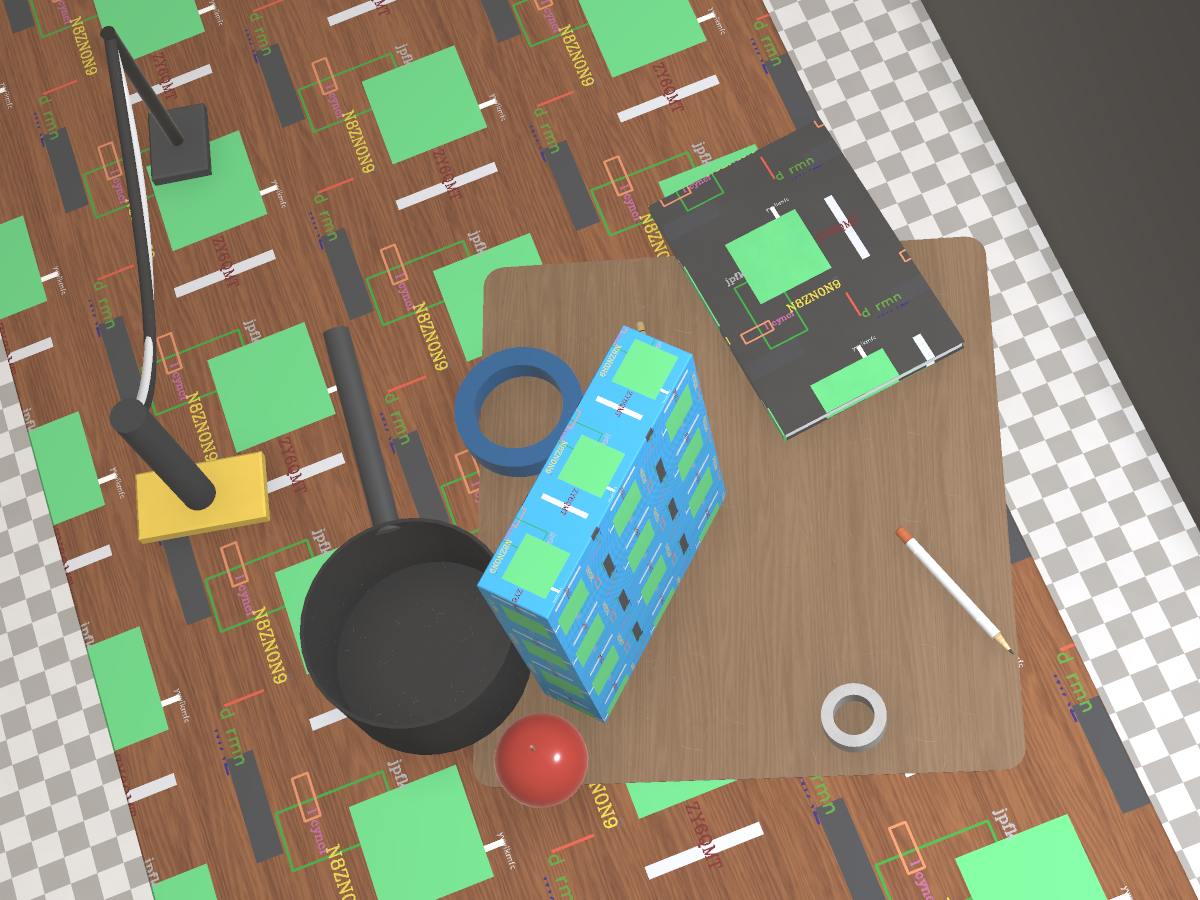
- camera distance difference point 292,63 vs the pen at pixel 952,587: 0.9 feet
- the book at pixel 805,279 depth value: 5.7 feet
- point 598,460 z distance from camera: 4.7 feet
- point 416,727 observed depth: 5.1 feet
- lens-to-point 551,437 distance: 5.6 feet
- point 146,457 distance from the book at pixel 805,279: 1.9 feet
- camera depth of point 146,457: 5.4 feet
